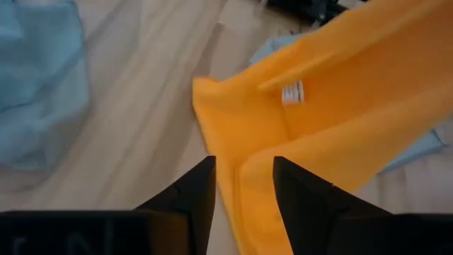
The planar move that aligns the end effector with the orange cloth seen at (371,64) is 11 cm right and 4 cm up.
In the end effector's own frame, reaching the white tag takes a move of 6 cm right, 1 cm up and 14 cm forward.
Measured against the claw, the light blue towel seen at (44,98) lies left.
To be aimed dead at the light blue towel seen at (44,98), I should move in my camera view up.
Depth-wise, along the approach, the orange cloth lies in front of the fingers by 10 cm.
